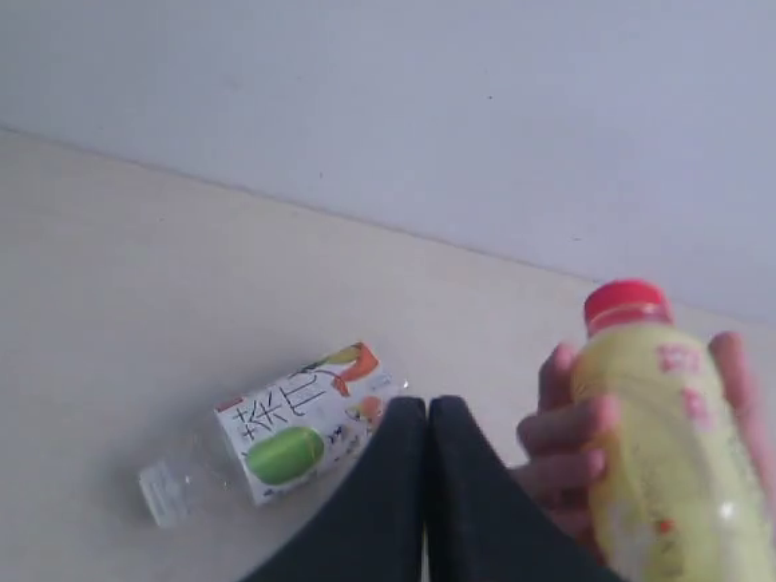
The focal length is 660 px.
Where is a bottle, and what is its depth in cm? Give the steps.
Pixel: (269, 440)
Opposite edges: (250, 392), (297, 486)
Size in pixels = sqrt((297 - 250)^2 + (486 - 392)^2) = 105 px
Physical size ≈ 6.9 cm
Depth = focal length * physical size / size in pixels = 660 * 6.9 / 105 = 43.4 cm
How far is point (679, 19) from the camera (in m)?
0.426
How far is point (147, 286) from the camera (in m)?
0.597
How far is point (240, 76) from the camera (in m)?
0.584
